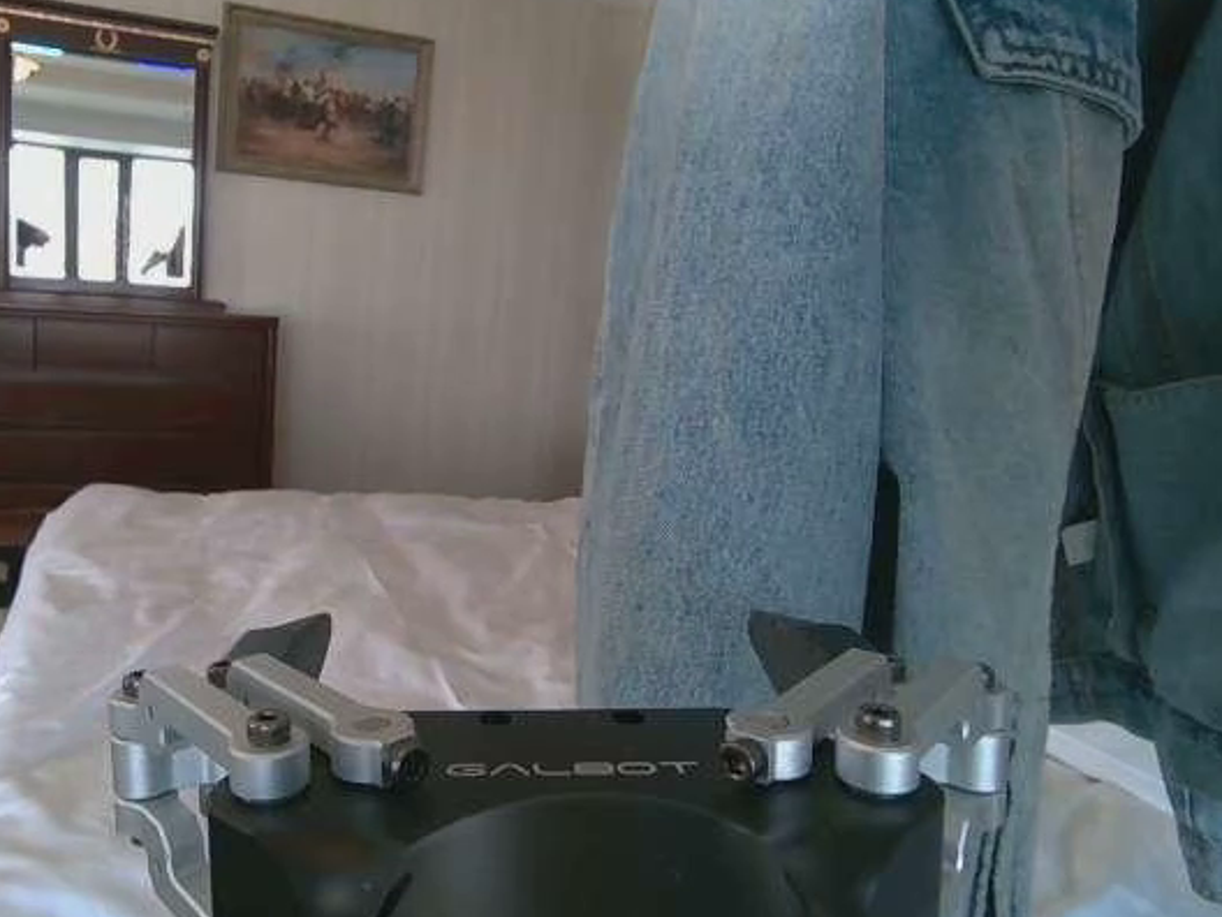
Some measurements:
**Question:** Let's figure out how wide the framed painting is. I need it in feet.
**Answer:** 2.6 ft

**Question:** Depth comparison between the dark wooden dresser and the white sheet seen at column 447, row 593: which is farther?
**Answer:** the dark wooden dresser

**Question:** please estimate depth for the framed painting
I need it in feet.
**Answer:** 11.3 ft

